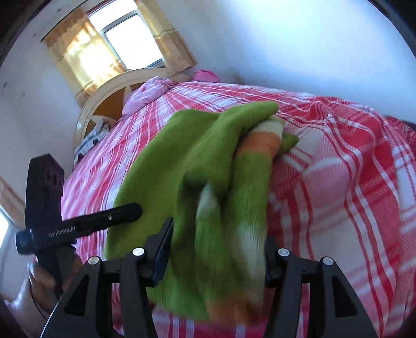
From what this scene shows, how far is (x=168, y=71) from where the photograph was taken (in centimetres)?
152.7

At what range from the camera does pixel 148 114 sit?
858mm

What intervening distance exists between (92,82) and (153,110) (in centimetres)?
138.9

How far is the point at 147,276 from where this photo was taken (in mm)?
64

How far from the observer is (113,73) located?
4.457ft

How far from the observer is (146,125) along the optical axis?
65.3cm

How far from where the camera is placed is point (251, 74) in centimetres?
161.3

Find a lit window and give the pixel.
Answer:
[130,36]

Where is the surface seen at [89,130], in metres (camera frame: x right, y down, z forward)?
(-1.519, -0.621, 1.553)

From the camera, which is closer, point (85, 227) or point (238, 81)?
point (85, 227)

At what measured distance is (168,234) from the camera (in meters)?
0.10

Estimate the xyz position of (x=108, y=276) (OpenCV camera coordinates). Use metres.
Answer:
(-0.055, 0.053, 0.062)

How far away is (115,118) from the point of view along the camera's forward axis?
1629mm

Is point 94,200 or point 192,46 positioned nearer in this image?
point 94,200

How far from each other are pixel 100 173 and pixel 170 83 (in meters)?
1.30

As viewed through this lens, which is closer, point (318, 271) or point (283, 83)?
point (318, 271)

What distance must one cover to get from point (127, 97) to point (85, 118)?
2.072 feet

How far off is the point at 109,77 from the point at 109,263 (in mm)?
2147

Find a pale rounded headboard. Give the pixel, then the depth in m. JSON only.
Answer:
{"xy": [109, 96], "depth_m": 1.450}
